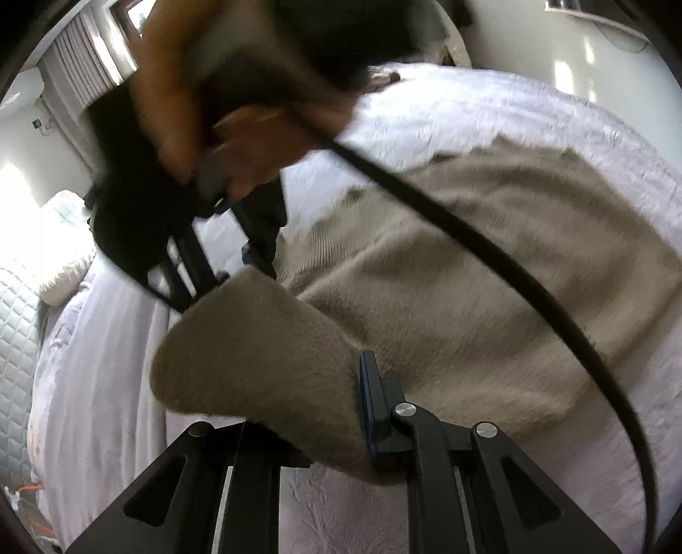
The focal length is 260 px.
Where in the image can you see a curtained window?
(85, 73)

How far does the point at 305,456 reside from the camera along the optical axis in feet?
0.227

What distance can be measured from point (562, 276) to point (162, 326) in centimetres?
38.1

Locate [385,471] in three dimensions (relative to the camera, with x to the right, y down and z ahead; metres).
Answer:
(0.014, 0.057, 0.069)

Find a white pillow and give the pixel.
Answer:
(64, 239)

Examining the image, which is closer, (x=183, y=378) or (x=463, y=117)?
(x=183, y=378)

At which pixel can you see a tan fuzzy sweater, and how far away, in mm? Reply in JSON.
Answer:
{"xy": [469, 277], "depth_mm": 163}

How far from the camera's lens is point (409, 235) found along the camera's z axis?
18.3 cm

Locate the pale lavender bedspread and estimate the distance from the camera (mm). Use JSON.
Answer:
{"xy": [469, 111], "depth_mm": 330}

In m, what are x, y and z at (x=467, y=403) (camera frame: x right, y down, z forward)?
(0.068, 0.061, 0.121)

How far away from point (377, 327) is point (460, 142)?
0.275 meters

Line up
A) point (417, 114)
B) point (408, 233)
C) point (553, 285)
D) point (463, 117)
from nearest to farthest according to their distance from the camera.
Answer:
1. point (553, 285)
2. point (408, 233)
3. point (463, 117)
4. point (417, 114)

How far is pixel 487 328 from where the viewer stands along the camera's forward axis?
0.464 feet

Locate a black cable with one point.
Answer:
(512, 264)

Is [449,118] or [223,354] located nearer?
[223,354]

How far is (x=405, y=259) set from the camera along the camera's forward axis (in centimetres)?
17.8

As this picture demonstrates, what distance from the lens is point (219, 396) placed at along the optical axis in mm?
66

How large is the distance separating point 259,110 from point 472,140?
1.050 feet

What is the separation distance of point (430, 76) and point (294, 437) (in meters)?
0.815

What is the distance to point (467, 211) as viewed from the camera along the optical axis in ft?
0.660

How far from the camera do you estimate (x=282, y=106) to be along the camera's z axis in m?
0.060

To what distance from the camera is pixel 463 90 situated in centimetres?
39.9
